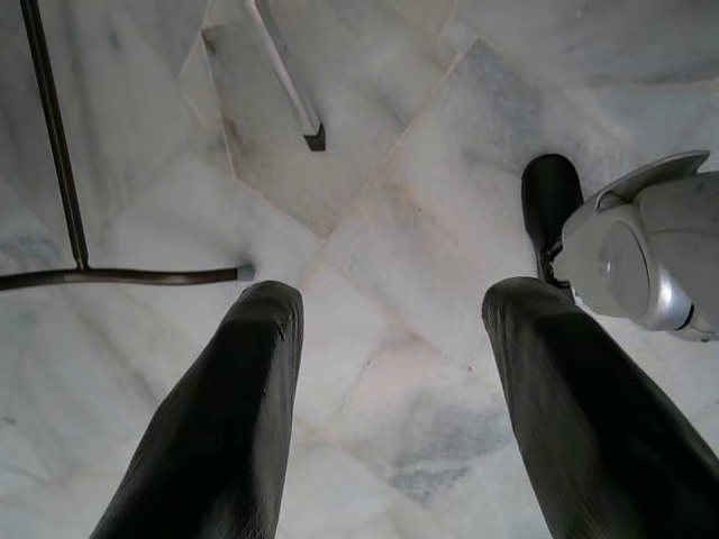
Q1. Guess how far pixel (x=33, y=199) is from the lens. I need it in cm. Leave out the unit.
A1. 77.3

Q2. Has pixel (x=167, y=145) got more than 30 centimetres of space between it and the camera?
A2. Yes.

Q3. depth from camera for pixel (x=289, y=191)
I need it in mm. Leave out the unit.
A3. 656

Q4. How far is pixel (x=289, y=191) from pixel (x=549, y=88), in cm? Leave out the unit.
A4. 36.8

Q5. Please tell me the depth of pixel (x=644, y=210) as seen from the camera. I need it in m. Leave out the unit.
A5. 0.250

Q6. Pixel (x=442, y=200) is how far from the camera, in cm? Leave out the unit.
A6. 61.7

